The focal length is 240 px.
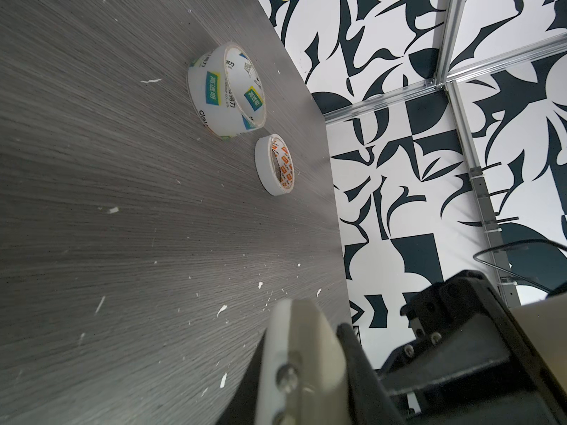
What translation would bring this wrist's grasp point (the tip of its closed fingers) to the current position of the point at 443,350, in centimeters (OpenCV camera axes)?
(6.4, 1.2, 0.9)

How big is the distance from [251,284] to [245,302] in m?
0.023

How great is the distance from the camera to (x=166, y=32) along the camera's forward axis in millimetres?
244

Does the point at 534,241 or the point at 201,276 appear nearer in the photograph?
the point at 201,276

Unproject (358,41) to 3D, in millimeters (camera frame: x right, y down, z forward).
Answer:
(207, -443, 623)

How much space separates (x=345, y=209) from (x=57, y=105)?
0.802m

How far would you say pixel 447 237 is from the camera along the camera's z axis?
0.709 metres

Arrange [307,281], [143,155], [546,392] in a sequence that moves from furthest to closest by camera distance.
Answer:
[307,281]
[143,155]
[546,392]

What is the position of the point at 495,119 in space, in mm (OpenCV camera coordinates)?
(679, -276, 686)

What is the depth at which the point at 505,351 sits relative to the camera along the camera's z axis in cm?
10.4

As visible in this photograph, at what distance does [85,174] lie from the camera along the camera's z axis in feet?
0.547

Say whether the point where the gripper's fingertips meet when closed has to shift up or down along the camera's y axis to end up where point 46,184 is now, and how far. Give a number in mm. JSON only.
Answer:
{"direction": "up", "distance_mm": 62}

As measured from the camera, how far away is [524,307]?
0.412 ft

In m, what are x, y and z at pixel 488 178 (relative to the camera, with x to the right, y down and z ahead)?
(0.639, -0.097, 0.676)

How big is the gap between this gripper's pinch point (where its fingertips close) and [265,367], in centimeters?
4.2

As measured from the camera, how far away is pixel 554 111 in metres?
0.621

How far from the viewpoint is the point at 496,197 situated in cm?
66.1

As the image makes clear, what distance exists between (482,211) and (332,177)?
0.470 meters

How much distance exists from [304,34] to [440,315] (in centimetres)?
66.8

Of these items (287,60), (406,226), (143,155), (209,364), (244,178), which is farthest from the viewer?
(406,226)

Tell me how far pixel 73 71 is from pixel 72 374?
17.4 cm

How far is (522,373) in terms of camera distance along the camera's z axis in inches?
3.93

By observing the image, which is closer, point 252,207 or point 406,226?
point 252,207

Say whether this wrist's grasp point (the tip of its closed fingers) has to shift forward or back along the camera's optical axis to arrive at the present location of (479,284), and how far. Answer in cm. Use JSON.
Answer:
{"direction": "forward", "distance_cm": 3.1}

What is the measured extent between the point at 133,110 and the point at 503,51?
101.1 cm

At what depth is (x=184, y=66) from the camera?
10.30 inches
